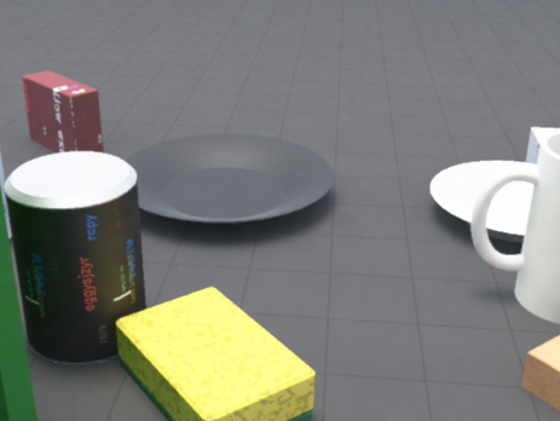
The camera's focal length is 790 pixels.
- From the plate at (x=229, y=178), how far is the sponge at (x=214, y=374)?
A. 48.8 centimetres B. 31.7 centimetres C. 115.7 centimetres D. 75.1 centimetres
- B.
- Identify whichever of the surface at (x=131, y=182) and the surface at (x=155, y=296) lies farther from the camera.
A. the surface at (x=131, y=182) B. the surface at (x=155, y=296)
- B.
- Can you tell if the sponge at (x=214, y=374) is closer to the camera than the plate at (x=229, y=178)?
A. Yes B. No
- A.
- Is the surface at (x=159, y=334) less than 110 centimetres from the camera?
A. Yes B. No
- A.
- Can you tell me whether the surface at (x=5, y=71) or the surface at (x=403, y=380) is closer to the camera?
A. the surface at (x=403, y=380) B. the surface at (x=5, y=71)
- A.
